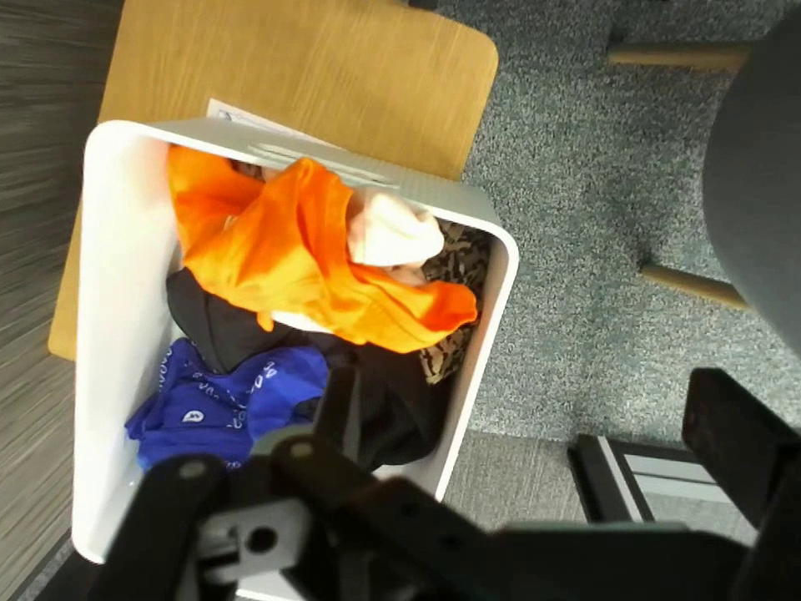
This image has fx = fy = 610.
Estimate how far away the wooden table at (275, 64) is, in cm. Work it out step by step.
Real size ≈ 32.4 cm
Opposite edges: (118, 38), (486, 100)
Size in the image = √((486 - 118)² + (100 - 38)²) = 373 px
Distance from the camera = focal length · real size / size in the image = 610 · 32.4 / 373 = 53.0 cm
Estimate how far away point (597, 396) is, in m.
1.339
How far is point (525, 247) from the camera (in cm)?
122.5
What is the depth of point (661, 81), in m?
1.105
